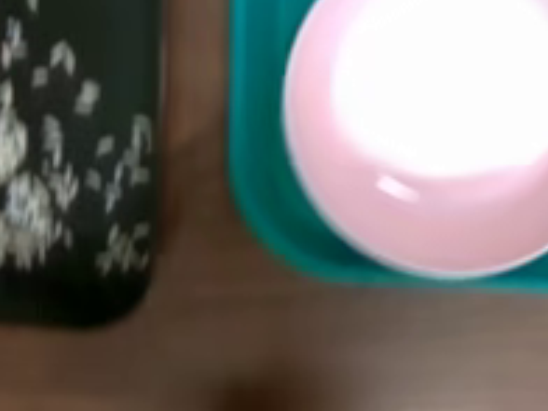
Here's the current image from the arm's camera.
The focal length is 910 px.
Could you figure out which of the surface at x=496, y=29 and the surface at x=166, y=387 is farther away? surface at x=166, y=387
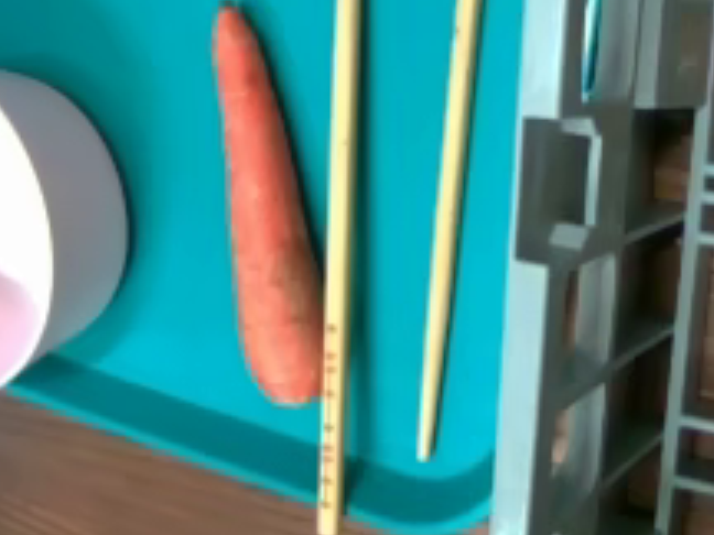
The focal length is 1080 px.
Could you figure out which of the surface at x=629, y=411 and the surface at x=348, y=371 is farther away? surface at x=348, y=371
